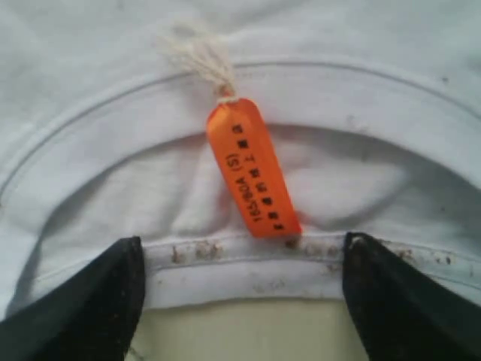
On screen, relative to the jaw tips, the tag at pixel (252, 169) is higher.
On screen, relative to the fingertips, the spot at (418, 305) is lower.
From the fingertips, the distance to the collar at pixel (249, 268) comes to 11 millimeters.
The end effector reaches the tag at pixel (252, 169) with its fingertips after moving 2 millimeters to the right, 32 millimeters up and 0 millimeters forward.
